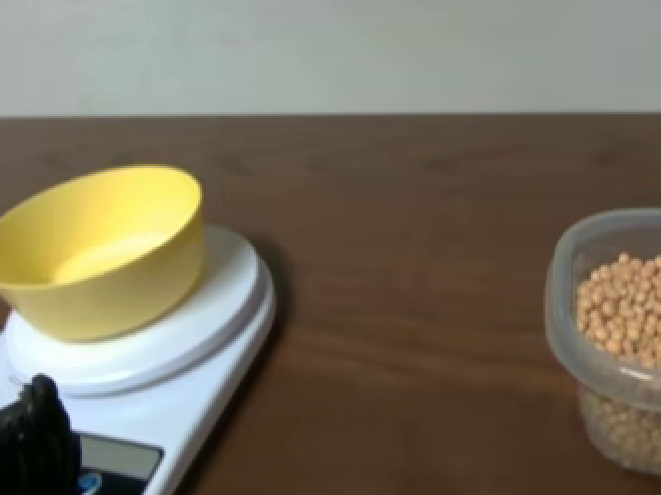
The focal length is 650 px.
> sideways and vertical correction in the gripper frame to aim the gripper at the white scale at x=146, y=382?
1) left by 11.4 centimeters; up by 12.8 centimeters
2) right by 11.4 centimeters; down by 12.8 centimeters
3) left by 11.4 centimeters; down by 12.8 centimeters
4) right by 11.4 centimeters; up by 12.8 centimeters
3
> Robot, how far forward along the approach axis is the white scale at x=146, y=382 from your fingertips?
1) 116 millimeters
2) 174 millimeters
2
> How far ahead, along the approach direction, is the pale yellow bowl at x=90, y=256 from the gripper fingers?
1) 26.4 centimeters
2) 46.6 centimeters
1
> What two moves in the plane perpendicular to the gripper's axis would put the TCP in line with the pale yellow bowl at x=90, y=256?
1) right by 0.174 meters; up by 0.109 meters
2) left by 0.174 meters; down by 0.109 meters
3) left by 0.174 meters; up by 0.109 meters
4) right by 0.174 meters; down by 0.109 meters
2
